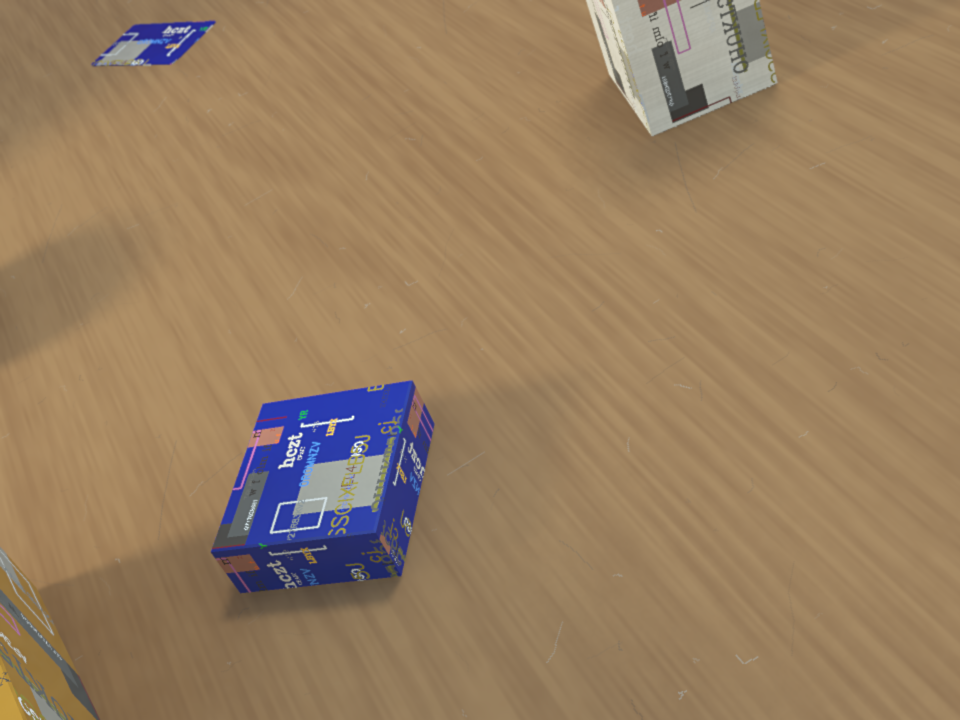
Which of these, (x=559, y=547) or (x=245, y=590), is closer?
(x=559, y=547)

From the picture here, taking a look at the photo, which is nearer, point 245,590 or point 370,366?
point 245,590

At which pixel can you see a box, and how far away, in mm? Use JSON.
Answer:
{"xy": [327, 489], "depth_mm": 511}

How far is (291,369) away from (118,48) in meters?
0.458

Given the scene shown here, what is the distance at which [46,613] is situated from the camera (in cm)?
54.8

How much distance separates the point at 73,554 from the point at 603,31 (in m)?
0.359

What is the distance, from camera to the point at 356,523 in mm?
493

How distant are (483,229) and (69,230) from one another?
28.5 centimetres

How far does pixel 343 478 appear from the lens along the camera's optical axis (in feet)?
1.683

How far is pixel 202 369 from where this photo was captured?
64.6cm

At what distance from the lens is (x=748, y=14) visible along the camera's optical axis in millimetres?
634

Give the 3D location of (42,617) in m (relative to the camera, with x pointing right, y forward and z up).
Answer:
(-0.174, 0.532, -0.102)

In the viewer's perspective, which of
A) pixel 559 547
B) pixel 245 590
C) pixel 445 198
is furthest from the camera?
pixel 445 198

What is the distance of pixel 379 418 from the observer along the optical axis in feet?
1.745

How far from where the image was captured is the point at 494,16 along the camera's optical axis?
0.815 m

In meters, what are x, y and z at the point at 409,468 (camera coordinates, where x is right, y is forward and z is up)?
(-0.028, 0.526, -0.043)

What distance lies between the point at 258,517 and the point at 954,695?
0.257 m

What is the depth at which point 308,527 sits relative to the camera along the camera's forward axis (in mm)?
500
